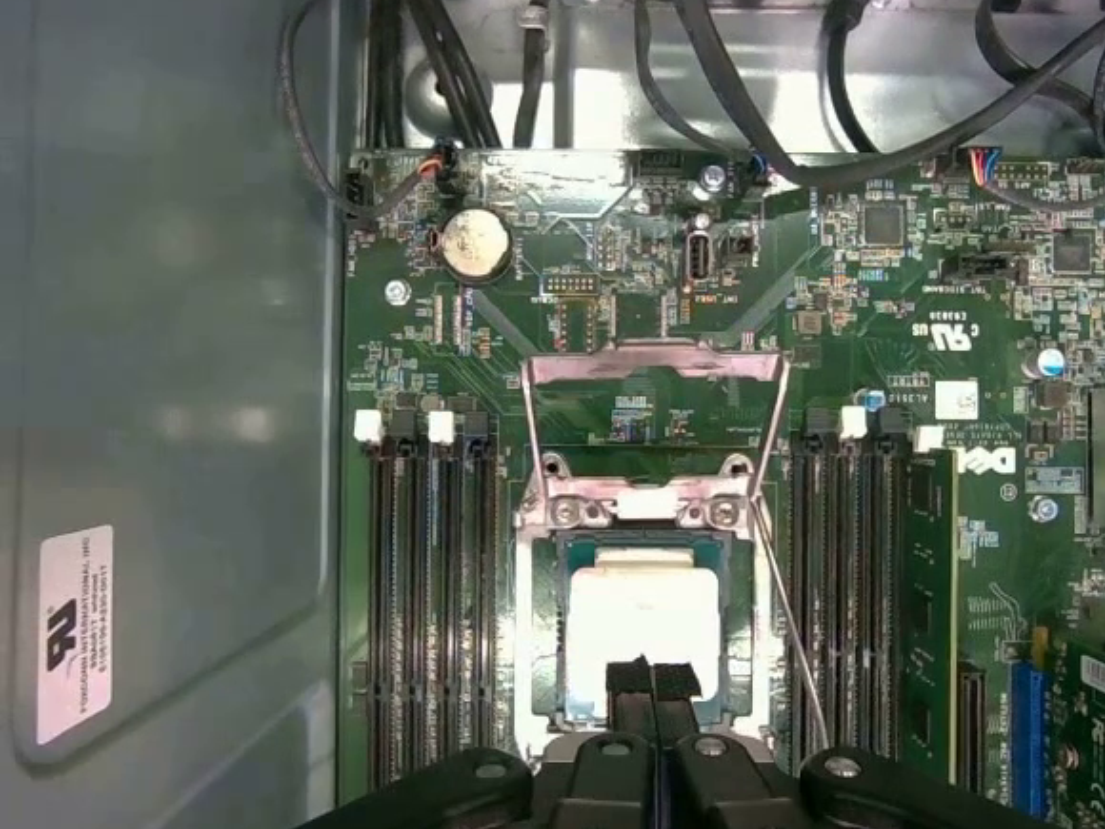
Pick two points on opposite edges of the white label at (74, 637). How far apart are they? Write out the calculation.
Physical size ≈ 3.1 cm
Opposite edges: (73, 727), (77, 533)
Size in pixels = √((77 - 73)² + (727 - 533)²) = 194 px
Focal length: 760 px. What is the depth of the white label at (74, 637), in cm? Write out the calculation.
Distance from the camera = focal length × physical size / size in pixels = 760 × 3.1 / 194 = 12.1 cm
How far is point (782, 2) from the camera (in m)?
0.245
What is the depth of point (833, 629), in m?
0.226
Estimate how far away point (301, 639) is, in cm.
20.5
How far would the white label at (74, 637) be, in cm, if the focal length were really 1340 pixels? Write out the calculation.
Distance from the camera = focal length × physical size / size in pixels = 1340 × 3.1 / 194 = 21.4 cm
